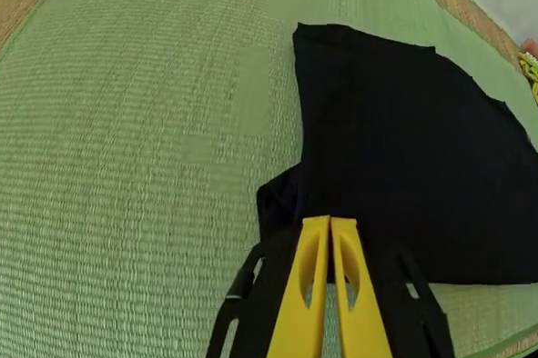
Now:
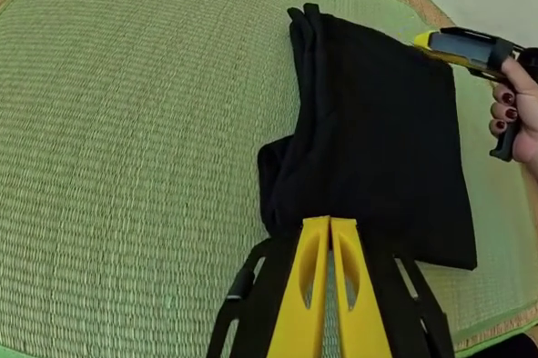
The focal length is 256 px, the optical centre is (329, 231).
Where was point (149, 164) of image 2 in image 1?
[153, 196]
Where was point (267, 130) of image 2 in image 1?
[267, 151]
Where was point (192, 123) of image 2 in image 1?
[192, 151]
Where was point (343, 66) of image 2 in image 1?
[350, 71]
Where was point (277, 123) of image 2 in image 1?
[277, 142]
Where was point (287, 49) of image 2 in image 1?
[289, 59]
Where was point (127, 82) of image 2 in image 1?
[129, 115]
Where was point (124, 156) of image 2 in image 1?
[130, 191]
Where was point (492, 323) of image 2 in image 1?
[514, 336]
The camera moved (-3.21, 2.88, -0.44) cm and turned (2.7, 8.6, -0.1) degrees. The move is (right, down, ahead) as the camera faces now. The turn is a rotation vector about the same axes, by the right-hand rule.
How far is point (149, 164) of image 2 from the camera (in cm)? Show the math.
In image 1: (153, 196)
Lens distortion: too large to triangulate
Estimated depth ≈ 15.4 cm
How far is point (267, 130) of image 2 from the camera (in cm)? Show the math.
In image 1: (267, 151)
Lens distortion: too large to triangulate
Estimated depth ≈ 21.4 cm
